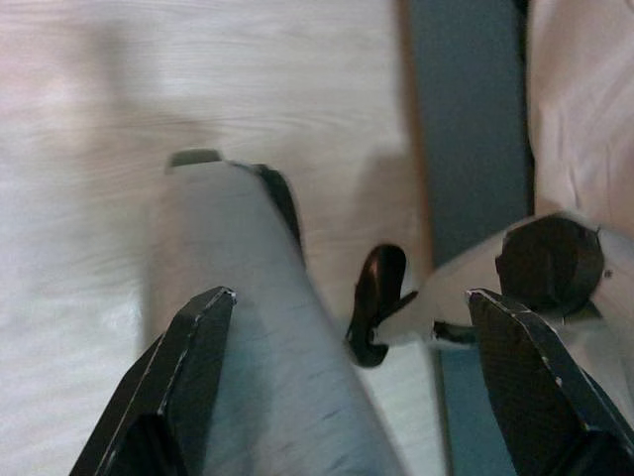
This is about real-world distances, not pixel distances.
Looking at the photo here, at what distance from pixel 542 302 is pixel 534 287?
0.012 m

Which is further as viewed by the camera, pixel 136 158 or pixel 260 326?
pixel 136 158

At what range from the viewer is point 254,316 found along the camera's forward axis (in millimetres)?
123

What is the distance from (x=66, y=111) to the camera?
486 mm

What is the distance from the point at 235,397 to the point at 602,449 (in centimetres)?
7.8

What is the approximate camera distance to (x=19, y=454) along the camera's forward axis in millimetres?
479

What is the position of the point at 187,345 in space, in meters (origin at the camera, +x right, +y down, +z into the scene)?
(-0.026, 0.021, 0.080)

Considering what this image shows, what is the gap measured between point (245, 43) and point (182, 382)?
22.51 inches

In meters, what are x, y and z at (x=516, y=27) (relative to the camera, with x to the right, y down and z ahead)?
(0.196, -0.210, 0.398)

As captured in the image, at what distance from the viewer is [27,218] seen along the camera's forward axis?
1.552ft

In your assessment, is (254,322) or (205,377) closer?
(205,377)

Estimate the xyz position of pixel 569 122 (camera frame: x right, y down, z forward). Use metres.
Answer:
(0.224, -0.104, 0.360)

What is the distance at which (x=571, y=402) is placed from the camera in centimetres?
7.0

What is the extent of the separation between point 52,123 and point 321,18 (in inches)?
15.43

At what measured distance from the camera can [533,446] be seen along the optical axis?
0.257 feet

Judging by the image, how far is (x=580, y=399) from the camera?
7.0 cm

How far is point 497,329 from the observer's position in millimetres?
96

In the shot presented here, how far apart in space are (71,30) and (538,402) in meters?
0.603

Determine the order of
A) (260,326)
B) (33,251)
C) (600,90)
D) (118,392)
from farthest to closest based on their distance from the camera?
1. (33,251)
2. (600,90)
3. (260,326)
4. (118,392)

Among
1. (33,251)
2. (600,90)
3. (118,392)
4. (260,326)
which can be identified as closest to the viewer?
(118,392)

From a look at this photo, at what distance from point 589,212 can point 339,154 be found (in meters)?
0.351

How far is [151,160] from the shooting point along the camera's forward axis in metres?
0.520

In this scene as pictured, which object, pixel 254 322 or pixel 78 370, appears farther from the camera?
pixel 78 370
